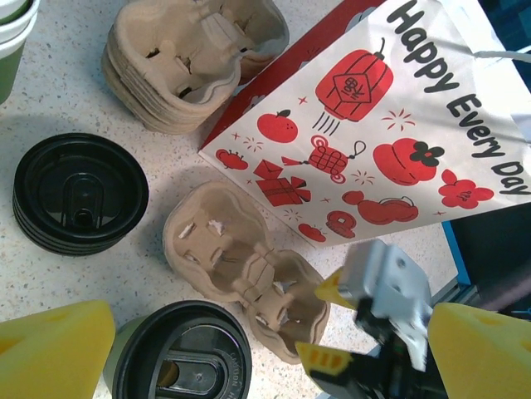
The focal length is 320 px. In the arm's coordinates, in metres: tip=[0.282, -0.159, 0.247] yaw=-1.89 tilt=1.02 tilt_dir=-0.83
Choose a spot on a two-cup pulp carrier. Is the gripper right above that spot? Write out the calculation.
Two-cup pulp carrier: pixel (241, 266)
Spot straight below the gripper: (95, 317)
Offset right in the image ≈ 0.119 m
Offset up in the image ≈ 0.051 m
Image right, in the arm's axes = (cos(yaw), sin(yaw)) = (cos(-1.89), sin(-1.89)) = (-0.314, -0.949)
Image up, in the arm's axes = (-sin(yaw), cos(yaw)) = (0.949, -0.314)
Move = offset right · image right + offset up · image up = 0.119 · (-0.314, -0.949) + 0.051 · (0.949, -0.314) = (0.011, -0.129) m
New position = tip + move = (0.282, -0.159) + (0.011, -0.129) = (0.293, -0.288) m
Length of the move = √(0.011² + (-0.129)²) = 0.129 m
Lined up (within 0.02 m)? 0.129 ≥ 0.02, so no
